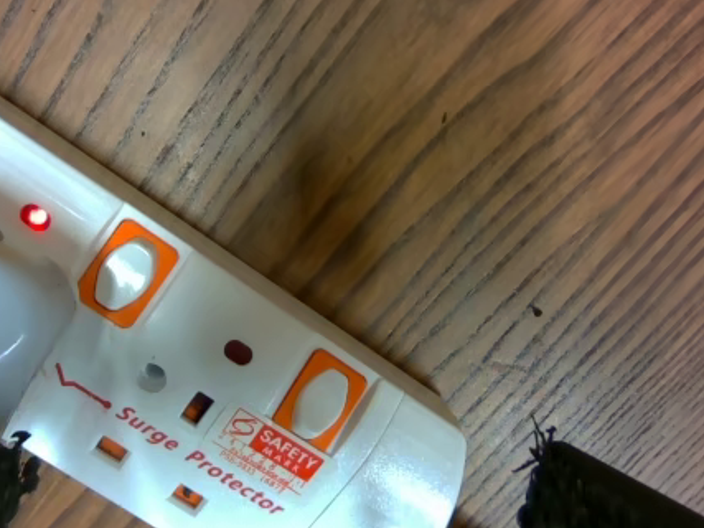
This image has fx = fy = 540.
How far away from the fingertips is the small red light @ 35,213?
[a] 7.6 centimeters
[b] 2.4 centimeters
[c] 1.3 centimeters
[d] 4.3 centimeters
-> a
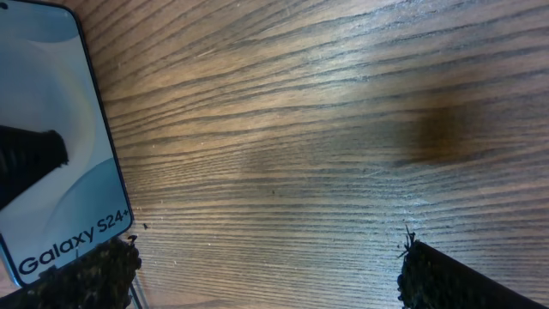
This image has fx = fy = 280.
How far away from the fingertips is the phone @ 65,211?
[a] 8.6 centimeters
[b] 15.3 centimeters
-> b
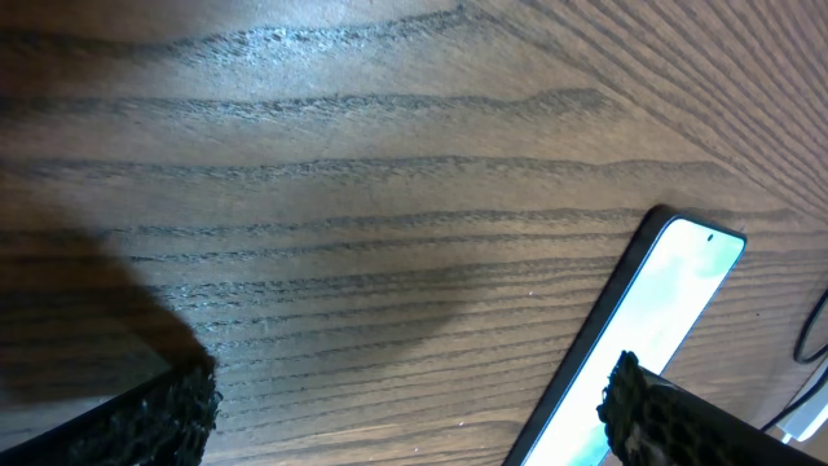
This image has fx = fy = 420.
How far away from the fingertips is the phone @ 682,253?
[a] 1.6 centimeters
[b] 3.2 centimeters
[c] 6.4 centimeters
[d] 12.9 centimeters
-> d
